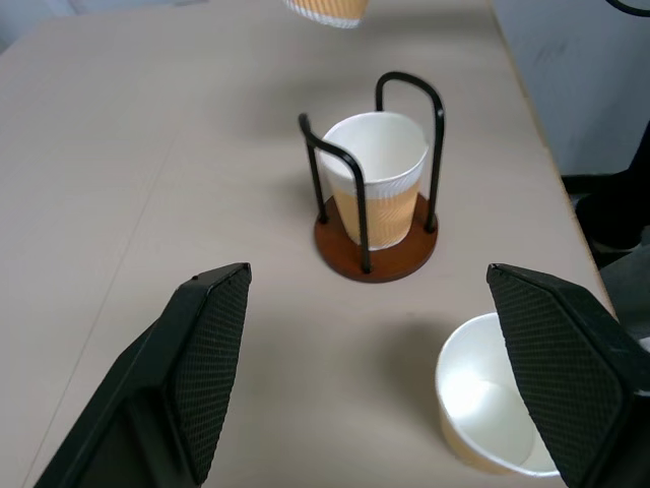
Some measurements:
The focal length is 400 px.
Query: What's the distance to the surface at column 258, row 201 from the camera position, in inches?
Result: 14.8
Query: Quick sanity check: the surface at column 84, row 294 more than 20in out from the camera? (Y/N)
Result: N.
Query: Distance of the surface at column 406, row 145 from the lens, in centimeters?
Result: 28.7
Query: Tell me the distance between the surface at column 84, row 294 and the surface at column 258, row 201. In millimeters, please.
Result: 170
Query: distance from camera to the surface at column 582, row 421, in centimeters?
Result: 6.7
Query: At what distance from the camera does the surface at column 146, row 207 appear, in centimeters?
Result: 39.2
